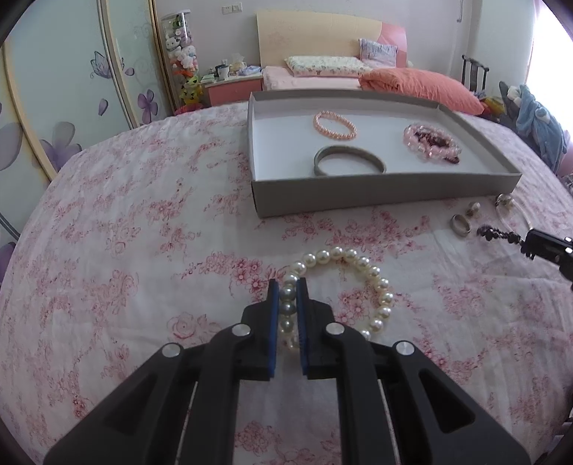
[request] From the camera's viewpoint, is the point at 120,349 closer in than the point at 256,148?
[reply] Yes.
[request] So how far is the tray @ 381,197 from the point at 404,268?
[reply] Roughly 5.9 cm.
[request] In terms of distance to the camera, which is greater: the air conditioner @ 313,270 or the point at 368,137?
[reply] I can't answer that: there isn't an air conditioner in the photo.
[request] Does the point at 469,298 lie beyond 7.6 cm of the camera?
[reply] Yes.
